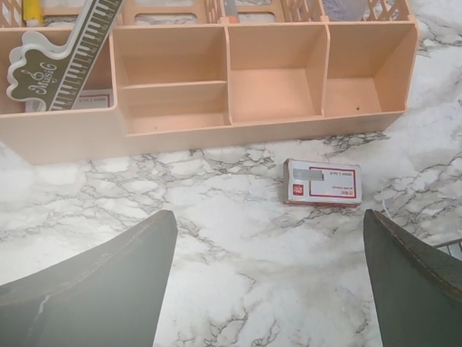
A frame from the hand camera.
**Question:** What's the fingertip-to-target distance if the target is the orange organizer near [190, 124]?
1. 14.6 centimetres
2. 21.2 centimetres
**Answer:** 2

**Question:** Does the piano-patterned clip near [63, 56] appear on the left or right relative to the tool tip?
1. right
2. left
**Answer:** 2

